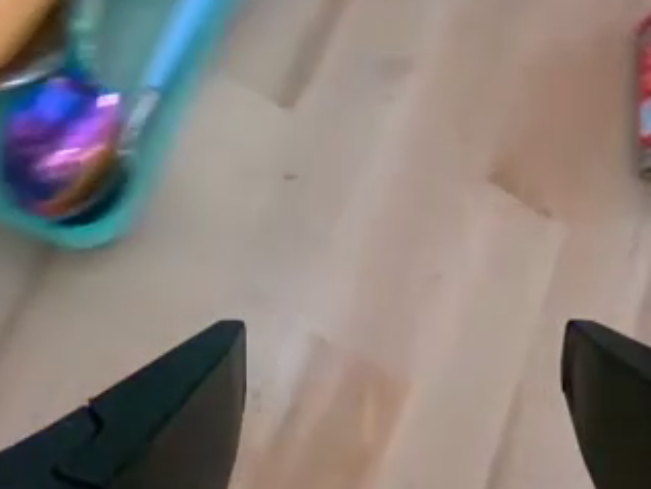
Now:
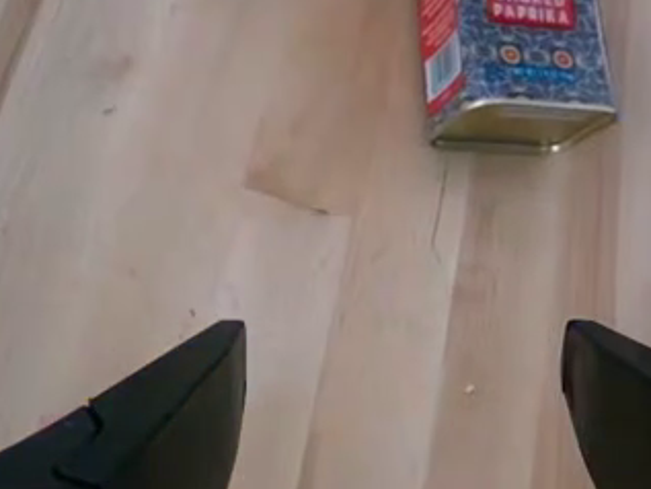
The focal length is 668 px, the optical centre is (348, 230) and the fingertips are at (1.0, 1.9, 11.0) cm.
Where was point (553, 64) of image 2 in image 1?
out of view
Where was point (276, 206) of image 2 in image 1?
[510, 202]
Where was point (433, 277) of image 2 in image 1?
[626, 289]
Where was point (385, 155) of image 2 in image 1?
[598, 176]
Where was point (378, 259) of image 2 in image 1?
[584, 264]
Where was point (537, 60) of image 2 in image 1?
out of view
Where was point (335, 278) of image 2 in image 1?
[548, 273]
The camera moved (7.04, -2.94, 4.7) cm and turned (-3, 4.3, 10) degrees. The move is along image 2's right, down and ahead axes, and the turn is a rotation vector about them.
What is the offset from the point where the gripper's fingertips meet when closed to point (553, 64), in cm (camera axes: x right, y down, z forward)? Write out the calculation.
Same point in image 1: out of view, so can't triangulate
Depth by eye ≈ 24.6 cm
Right of the camera = (x − centre x) × depth / focal length = (553 − 348) × 24.6 / 668 = 7.5 cm
Down from the camera = (y − centre y) × depth / focal length = (64 − 230) × 24.6 / 668 = -6.1 cm
Offset = (right, down, depth) − fingertips = (7.5, -6.1, 24.6) − (1.0, 1.9, 11.0) = (6.5, -8.0, 13.6) cm
Would the fingertips close on that exact spot? no
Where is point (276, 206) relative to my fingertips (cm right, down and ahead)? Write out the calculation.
Same point in image 1: (510, 202)
Lens distortion: small
Corrected for the turn = (510, 202) rotated by (3, -4.3, -10) degrees = (448, 145)
Shift in x = 448 − 276 = 172 px
Pixels from centre = 448 − 348 = 100 px
Depth = (focal length × move right − pixels from centre × move ahead) / shift = (668 × 7.04 − 100 × 4.7) / 172 = (4702.72 − 470) / 172 = 4232.72 / 172 = 24.6 cm
Right of the camera = (x − centre x) × depth / focal length = (276 − 348) × 24.6 / 668 = -2.7 cm
Down from the camera = (y − centre y) × depth / focal length = (206 − 230) × 24.6 / 668 = -0.9 cm
Offset = (right, down, depth) − fingertips = (-2.7, -0.9, 24.6) − (1.0, 1.9, 11.0) = (-3.7, -2.8, 13.6) cm
Would the fingertips close on that exact spot? no
